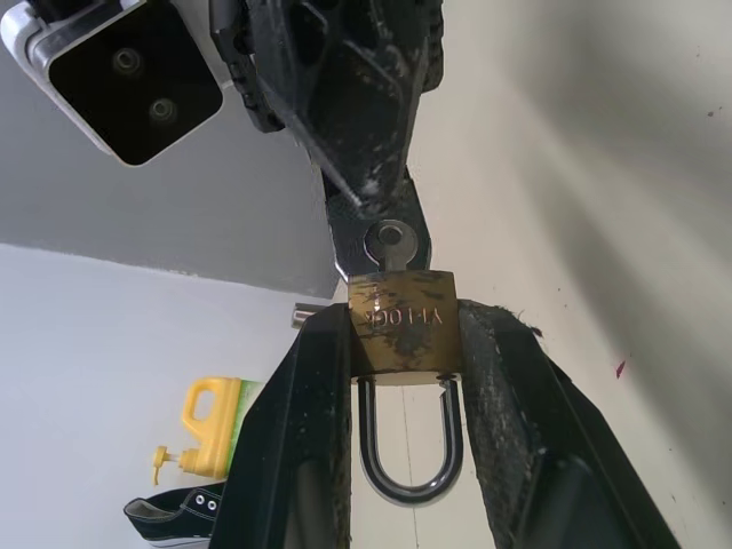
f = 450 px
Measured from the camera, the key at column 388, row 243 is 11.5 cm away.
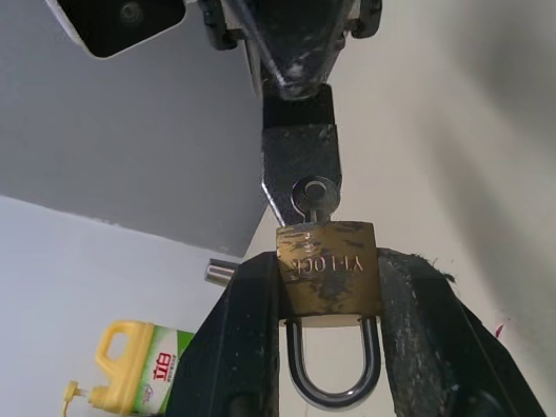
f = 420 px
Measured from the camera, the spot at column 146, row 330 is 61.9 cm away.
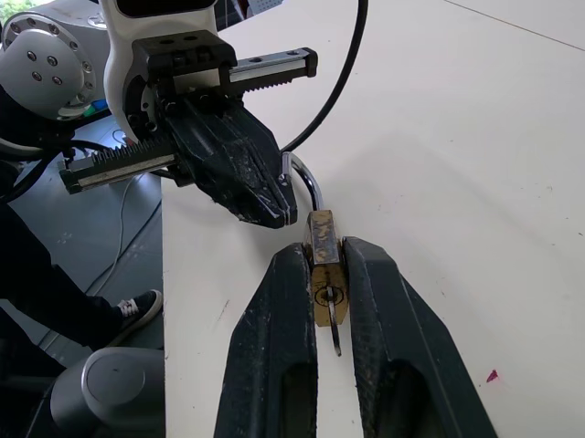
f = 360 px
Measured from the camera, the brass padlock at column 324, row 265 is 9.1 cm away.
